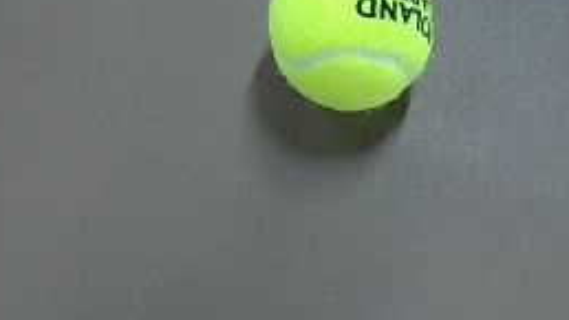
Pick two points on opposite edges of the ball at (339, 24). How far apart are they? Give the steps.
Physical size ≈ 6.5 cm
Edges: (270, 24), (433, 24)
Apparent size = 433 - 270 = 163 px
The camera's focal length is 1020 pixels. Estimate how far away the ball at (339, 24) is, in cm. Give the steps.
Depth = focal length * physical size / apparent size = 1020 * 6.5 / 163 = 40.7 cm
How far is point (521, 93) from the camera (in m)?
0.452
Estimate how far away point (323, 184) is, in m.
0.443
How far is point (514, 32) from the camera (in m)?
0.457
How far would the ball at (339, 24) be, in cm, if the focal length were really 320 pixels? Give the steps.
Depth = focal length * physical size / apparent size = 320 * 6.5 / 163 = 12.8 cm
